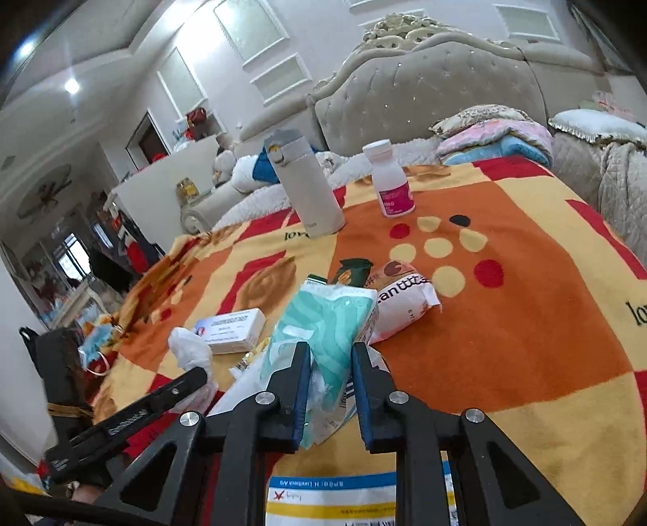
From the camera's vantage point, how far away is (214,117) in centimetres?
174.7

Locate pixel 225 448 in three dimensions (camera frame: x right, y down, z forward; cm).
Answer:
(-2.7, 4.3, 5.3)

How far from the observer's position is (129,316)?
0.444 m

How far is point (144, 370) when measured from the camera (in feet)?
1.014

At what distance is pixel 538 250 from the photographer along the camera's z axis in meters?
0.168

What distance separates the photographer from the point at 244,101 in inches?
62.92

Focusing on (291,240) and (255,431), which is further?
(291,240)

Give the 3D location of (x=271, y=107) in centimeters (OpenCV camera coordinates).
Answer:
(-40.9, -137.9, 152.0)

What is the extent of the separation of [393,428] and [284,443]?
34 millimetres

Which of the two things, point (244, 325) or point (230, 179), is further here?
point (230, 179)

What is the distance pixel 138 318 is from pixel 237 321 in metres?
0.389

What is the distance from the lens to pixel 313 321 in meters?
0.140

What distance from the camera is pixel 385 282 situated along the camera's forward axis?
19.7 centimetres

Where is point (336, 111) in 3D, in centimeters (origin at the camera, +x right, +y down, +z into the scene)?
(6.9, -111.5, 129.4)

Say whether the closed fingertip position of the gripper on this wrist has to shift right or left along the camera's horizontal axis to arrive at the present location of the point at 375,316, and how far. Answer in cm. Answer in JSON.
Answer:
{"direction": "right", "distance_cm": 2.9}

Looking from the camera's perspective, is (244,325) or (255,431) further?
(244,325)

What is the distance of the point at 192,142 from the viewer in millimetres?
1631

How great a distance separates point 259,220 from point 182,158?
156.6 cm

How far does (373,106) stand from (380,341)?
149.4 centimetres

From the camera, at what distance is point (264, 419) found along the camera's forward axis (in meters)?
0.070

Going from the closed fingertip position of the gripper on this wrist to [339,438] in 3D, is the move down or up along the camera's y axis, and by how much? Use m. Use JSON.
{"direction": "down", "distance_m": 0.062}

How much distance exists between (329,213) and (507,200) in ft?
0.844

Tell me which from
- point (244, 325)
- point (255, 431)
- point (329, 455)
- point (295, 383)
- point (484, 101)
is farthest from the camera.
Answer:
point (484, 101)

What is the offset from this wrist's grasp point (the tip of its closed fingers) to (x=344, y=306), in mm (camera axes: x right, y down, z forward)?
(10, -25, 13)

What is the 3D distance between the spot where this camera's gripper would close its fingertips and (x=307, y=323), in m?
0.023

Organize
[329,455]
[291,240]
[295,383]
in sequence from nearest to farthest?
1. [295,383]
2. [329,455]
3. [291,240]

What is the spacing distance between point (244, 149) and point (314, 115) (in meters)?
0.705
